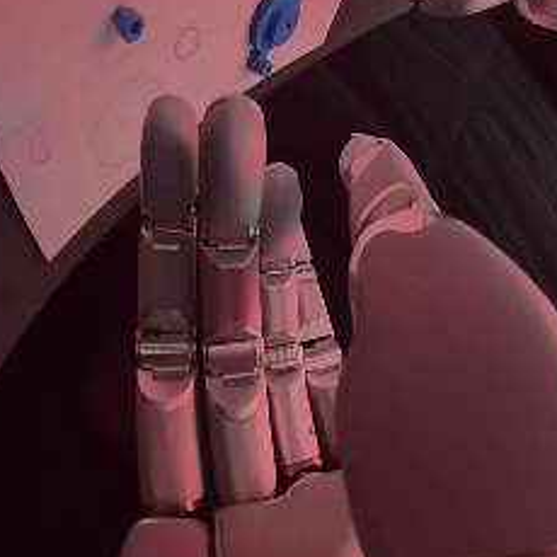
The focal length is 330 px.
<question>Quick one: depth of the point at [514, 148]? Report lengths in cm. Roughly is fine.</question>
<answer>137 cm.</answer>
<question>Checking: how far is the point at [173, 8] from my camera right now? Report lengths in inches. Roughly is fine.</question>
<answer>8 in.</answer>
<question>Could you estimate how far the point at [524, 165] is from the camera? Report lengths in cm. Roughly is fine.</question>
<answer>136 cm.</answer>
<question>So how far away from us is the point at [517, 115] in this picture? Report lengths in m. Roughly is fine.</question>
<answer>1.53 m.</answer>
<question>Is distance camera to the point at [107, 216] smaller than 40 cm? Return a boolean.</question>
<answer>True</answer>
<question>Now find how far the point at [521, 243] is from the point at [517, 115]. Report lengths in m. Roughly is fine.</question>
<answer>0.91 m.</answer>
